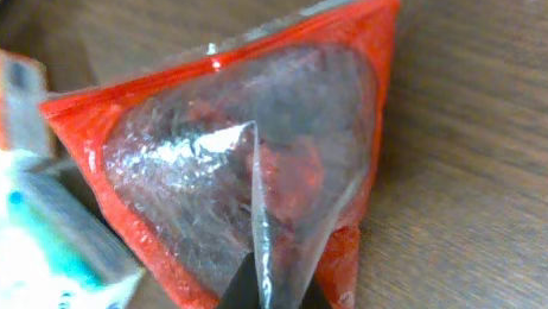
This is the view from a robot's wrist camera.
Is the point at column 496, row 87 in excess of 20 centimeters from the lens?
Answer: no
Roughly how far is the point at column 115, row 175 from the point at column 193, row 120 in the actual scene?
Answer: ~2.6 centimeters
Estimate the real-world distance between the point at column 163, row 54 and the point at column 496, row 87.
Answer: ~12.8 centimeters
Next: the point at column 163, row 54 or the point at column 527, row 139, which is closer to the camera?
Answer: the point at column 527, row 139
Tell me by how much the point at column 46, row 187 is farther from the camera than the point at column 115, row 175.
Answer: ~7.6 centimeters
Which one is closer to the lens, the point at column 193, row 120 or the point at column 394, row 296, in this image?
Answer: the point at column 193, row 120
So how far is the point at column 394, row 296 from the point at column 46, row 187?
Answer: ~15.3 centimeters
